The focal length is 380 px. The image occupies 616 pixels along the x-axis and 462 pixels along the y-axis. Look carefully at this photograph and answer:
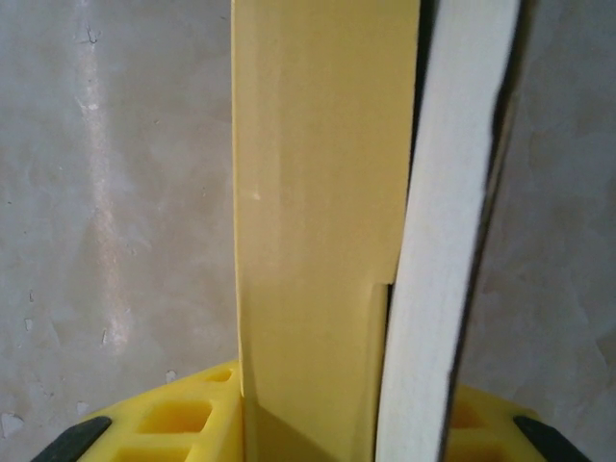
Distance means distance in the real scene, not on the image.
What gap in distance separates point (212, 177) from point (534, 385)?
0.217m

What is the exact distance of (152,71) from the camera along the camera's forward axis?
181 mm

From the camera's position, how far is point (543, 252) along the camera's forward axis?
20.3cm

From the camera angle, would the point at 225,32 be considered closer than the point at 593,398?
Yes

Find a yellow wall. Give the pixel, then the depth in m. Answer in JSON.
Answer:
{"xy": [318, 192], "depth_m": 0.061}

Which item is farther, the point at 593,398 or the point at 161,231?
the point at 593,398

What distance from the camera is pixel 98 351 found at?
8.19 inches

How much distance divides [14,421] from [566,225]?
1.068 ft

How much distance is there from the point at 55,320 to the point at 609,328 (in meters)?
0.309

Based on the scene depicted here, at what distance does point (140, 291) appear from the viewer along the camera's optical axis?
202mm

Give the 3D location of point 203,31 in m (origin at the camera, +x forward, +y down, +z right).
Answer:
(0.178, -0.097, -0.050)

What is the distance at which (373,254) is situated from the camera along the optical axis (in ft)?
0.205

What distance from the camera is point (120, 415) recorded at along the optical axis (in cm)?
6.5

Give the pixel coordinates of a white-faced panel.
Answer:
[448, 241]

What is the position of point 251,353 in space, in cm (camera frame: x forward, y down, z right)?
(6.7, 2.1, -1.0)

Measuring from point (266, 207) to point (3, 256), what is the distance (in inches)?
8.06

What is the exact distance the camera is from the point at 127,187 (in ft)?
0.628

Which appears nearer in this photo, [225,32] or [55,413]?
[225,32]

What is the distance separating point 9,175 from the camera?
18.9cm
